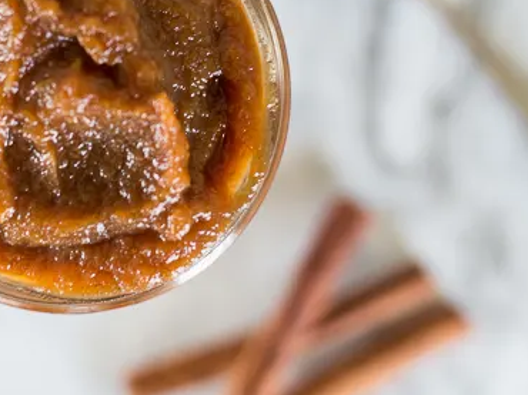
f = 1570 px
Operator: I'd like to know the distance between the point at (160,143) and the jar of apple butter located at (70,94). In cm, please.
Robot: 1.7 centimetres
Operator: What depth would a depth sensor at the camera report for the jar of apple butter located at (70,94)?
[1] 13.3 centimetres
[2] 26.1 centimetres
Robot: 2
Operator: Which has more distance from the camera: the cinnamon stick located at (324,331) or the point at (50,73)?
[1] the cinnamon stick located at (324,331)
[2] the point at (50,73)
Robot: 1
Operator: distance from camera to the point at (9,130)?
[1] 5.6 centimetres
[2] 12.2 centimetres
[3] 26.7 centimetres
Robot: 3
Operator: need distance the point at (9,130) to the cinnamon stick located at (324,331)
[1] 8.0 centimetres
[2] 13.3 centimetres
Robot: 2
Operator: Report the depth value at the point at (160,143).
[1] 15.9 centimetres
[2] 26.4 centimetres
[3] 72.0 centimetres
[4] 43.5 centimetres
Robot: 2
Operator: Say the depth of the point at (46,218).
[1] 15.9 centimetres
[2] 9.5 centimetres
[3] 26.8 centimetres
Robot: 3
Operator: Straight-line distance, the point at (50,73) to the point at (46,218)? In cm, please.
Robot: 2.5 centimetres
